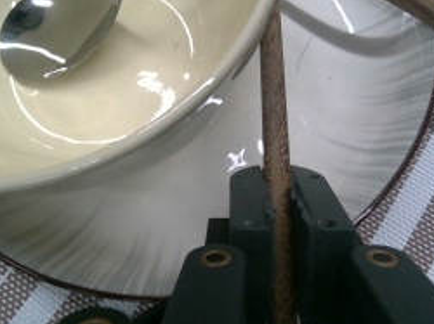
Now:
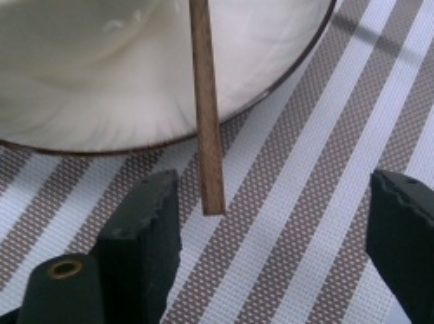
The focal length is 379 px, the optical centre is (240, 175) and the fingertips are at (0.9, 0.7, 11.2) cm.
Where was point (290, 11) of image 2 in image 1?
[368, 108]
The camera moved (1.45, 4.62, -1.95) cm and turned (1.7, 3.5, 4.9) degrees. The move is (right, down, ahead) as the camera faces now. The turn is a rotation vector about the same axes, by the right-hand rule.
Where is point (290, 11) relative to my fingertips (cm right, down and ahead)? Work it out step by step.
In image 1: (368, 108)
Lens distortion: small
Corrected for the turn = (368, 108) rotated by (-1.7, -3.5, -4.9) degrees = (337, 111)
Parallax in y = 111 - 11 = 100 px
Pixels from centre = 111 - 175 = -64 px
Depth = (focal length * move down - pixels from centre * move ahead) / parallax = (379 * 4.62 - (-64) * (-1.95)) / 100 = (1750.98 - 124.8) / 100 = 1626.18 / 100 = 16.3 cm
Right of the camera = (x - centre x) * depth / focal length = (290 - 240) * 16.3 / 379 = 2.2 cm
Down from the camera = (y - centre y) * depth / focal length = (11 - 175) * 16.3 / 379 = -7.1 cm
Offset = (right, down, depth) - fingertips = (2.2, -7.1, 16.3) - (0.9, 0.7, 11.2) = (1.3, -7.8, 5.1) cm
Would the fingertips close on that exact spot? no
